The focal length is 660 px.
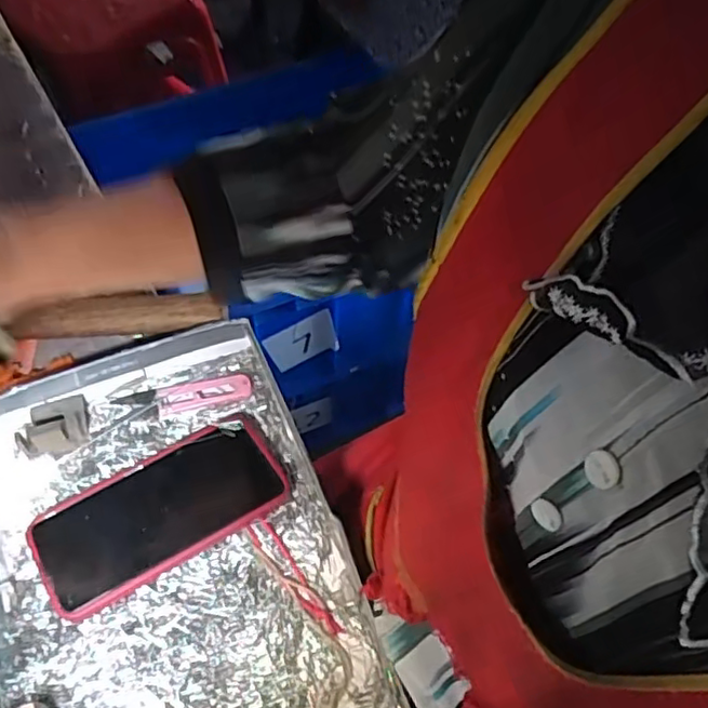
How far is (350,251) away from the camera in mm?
399

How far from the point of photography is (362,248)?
399 mm

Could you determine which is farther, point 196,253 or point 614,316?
point 196,253

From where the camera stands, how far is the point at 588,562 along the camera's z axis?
0.755ft

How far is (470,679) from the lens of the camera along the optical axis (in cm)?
32.2

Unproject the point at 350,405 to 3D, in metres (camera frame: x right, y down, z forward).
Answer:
(-0.006, 0.092, 1.162)

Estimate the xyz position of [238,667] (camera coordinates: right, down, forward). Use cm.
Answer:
(-7.0, 18.9, 38.7)

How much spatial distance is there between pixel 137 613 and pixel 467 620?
0.674 feet

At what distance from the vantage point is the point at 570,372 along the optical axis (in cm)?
22.5

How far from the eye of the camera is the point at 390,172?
0.34 meters

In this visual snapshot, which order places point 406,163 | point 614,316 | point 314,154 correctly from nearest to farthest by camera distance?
point 614,316
point 406,163
point 314,154

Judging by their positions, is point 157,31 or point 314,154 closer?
point 314,154

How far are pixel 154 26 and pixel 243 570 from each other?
0.99m

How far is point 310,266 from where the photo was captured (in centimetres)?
39.8

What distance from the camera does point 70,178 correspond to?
62.9 centimetres

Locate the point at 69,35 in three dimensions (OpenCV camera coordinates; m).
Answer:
(-0.451, -0.503, 1.068)

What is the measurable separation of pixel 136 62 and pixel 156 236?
92.7 cm

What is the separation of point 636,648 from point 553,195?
15.7cm

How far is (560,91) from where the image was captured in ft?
0.81

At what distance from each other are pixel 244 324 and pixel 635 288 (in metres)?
0.34

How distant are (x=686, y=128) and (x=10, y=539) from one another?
0.44 m

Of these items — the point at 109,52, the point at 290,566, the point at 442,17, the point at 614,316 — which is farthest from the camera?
the point at 109,52
